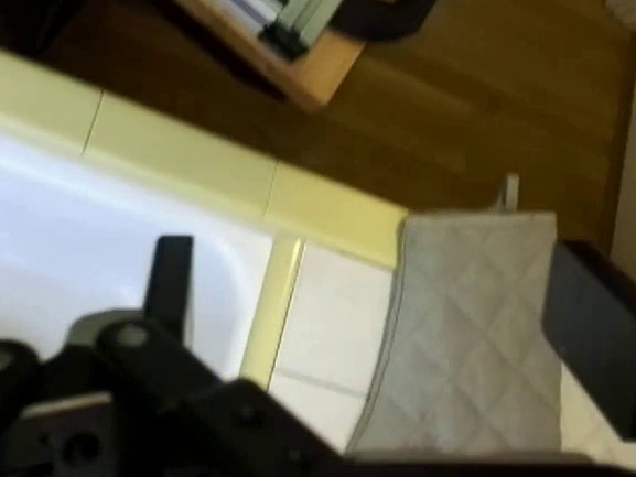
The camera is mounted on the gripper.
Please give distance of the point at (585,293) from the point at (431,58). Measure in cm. ~187.3 centimetres
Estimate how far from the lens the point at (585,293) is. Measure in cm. ~15.5 centimetres
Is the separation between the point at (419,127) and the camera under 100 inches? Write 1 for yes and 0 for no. 1
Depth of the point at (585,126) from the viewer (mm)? ~2151 millimetres
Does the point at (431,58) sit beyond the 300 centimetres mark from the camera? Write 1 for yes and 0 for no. 0
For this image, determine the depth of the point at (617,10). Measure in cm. ~221.1 centimetres
